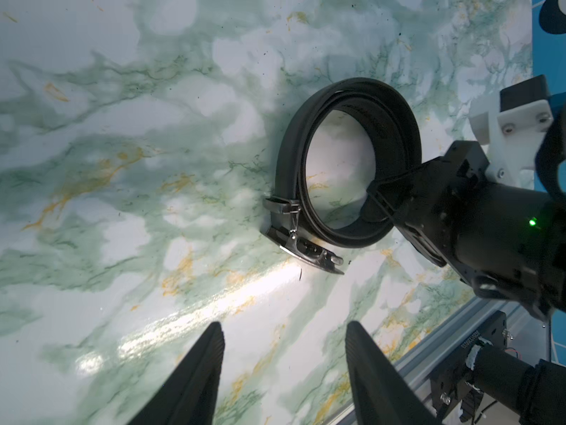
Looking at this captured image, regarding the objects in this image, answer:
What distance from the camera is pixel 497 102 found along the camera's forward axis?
7.31 inches

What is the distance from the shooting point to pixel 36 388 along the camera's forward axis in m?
0.15

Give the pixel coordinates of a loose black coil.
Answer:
[296,154]

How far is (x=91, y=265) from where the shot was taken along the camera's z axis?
0.496 feet

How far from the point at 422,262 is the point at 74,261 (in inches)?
14.16

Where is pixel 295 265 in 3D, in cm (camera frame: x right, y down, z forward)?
(1.2, 4.6, 22.5)

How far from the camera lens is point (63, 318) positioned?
14.8 centimetres

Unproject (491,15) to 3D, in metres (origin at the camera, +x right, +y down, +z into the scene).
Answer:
(0.310, -0.275, 0.342)

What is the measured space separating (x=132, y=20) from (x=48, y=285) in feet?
0.53

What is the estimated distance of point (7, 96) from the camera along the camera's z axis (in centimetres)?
12.4

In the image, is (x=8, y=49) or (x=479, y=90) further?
(x=479, y=90)

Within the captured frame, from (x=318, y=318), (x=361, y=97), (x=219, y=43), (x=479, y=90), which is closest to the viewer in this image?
(x=219, y=43)

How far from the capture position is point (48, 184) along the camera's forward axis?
0.449ft

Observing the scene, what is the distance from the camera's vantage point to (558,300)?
12.0 centimetres

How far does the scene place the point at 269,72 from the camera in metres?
0.19

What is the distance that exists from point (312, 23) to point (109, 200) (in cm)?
21.2

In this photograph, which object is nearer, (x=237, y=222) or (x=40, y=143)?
(x=40, y=143)

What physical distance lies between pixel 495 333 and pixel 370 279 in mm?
300
